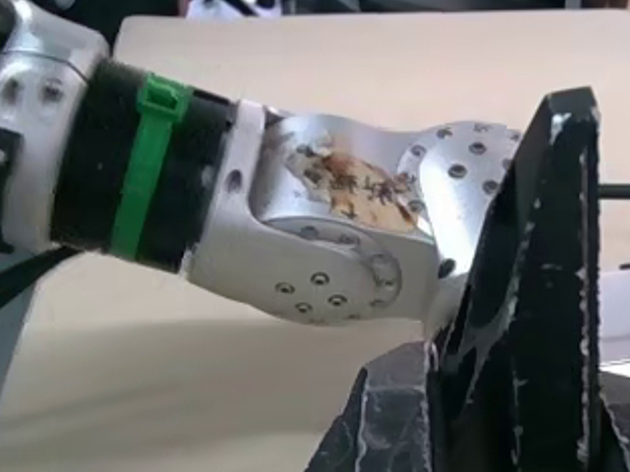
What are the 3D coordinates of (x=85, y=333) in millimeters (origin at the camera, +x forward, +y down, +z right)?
(307, 37, -83)

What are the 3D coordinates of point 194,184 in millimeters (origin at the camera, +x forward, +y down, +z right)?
(223, -13, -31)

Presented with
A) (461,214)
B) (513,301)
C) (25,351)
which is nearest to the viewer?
(513,301)

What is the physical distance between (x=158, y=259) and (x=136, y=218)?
1.4 cm

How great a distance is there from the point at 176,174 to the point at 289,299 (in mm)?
48

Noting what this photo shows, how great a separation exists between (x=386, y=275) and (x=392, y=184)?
0.03 metres

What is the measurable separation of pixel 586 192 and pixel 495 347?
0.61 inches

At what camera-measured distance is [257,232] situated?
0.729 feet

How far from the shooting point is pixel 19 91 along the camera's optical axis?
0.21m

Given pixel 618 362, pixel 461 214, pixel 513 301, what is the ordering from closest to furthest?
pixel 513 301 → pixel 618 362 → pixel 461 214

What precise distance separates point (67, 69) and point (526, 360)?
17.9cm

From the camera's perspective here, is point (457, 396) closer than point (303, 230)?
Yes

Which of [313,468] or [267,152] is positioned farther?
[267,152]

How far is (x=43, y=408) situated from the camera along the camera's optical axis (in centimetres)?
27.7

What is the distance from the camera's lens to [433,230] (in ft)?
0.73

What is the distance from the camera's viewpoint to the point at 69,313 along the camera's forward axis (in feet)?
1.04

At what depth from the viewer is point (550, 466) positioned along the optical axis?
0.216 feet

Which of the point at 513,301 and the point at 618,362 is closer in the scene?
the point at 513,301

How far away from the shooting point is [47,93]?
0.21 metres

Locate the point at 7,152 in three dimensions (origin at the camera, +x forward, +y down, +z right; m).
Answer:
(0.214, -0.020, -0.076)

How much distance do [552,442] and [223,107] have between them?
0.18 m

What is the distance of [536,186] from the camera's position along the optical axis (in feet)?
0.21

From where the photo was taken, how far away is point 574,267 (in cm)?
6.4
